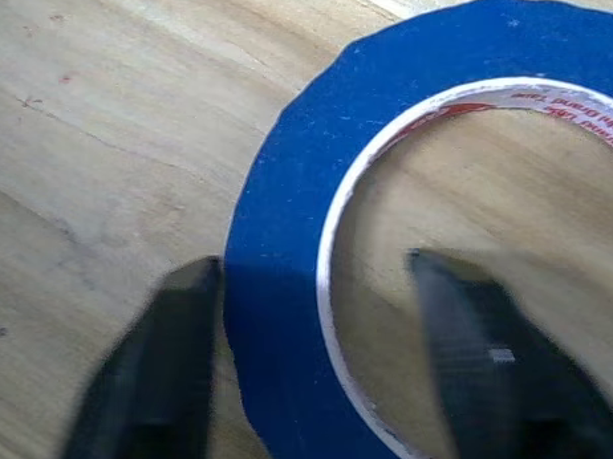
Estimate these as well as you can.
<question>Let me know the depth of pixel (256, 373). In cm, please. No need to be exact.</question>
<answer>10 cm, roughly.</answer>
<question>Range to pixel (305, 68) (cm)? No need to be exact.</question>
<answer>It's roughly 12 cm from the lens.</answer>
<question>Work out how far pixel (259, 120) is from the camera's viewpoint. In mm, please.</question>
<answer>I'd estimate 113 mm.</answer>
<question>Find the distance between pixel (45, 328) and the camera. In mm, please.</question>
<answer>The camera is 105 mm from pixel (45, 328).</answer>
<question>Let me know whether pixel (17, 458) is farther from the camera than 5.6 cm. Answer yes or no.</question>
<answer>Yes.</answer>
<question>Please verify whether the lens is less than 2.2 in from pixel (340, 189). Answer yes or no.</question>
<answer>No.</answer>
